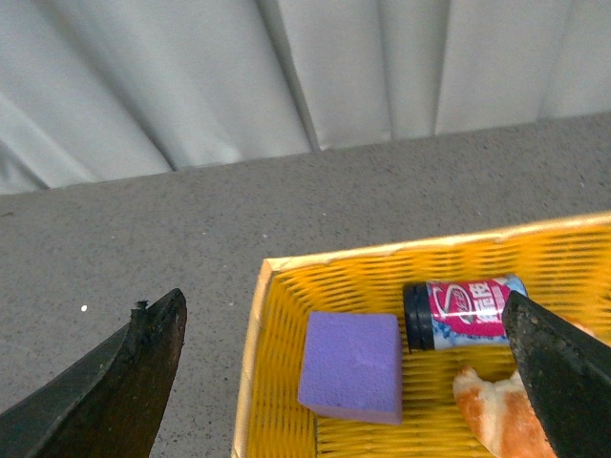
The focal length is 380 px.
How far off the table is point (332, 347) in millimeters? 71 mm
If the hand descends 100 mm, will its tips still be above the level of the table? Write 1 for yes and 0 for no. 1
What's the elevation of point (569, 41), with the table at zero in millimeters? 79 mm
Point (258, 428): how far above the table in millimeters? 53 mm
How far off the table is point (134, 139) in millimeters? 57 mm
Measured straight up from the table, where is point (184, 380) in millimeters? 0 mm
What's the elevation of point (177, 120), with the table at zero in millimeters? 64 mm
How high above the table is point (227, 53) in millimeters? 135 mm
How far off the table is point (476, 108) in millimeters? 30 mm
